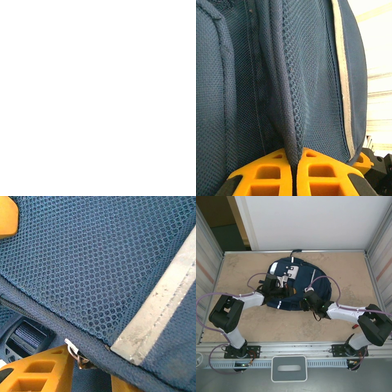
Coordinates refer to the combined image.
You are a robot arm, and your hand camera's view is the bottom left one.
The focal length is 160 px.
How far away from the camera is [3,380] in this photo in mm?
56

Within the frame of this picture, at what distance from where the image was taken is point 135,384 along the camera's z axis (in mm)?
54

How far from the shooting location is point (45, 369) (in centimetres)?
7.3

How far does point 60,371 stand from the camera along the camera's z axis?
63mm

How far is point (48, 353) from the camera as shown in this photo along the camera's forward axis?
0.252ft

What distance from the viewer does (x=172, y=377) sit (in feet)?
0.179

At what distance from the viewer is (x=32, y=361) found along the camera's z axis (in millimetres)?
70

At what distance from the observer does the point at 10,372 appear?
0.060 meters
